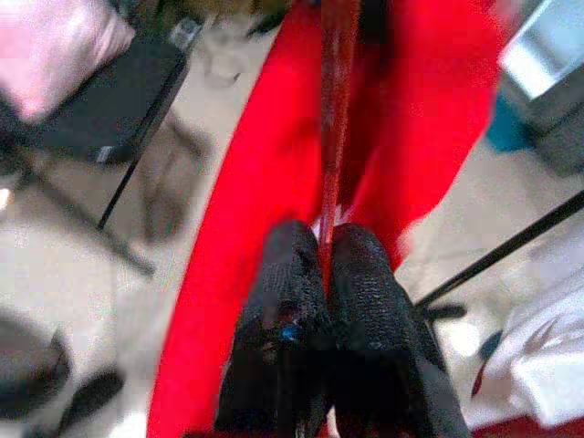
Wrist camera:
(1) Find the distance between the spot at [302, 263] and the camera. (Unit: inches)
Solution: 2.7 in
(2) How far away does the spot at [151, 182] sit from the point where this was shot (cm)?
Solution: 102.7 cm
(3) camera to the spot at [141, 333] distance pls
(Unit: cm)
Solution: 83.0 cm
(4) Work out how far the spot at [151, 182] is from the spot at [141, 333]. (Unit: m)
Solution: 0.411 m
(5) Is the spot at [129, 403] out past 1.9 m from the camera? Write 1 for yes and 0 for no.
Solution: 0
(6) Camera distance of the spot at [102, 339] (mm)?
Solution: 810 mm
